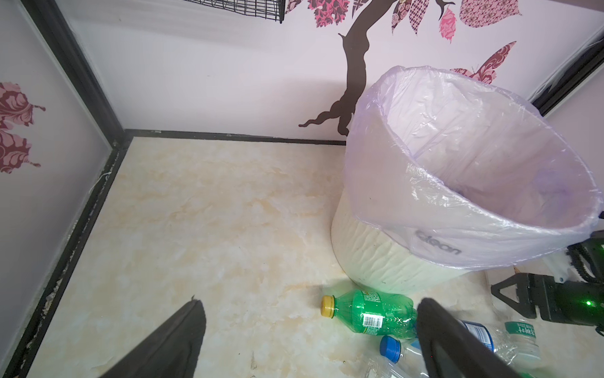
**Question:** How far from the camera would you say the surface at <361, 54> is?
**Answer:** 53.1 centimeters

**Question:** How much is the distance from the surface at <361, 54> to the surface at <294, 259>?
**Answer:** 45.9 centimeters

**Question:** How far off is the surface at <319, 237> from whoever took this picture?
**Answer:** 49.1 centimeters

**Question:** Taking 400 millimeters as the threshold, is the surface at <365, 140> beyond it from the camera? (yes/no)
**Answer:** no

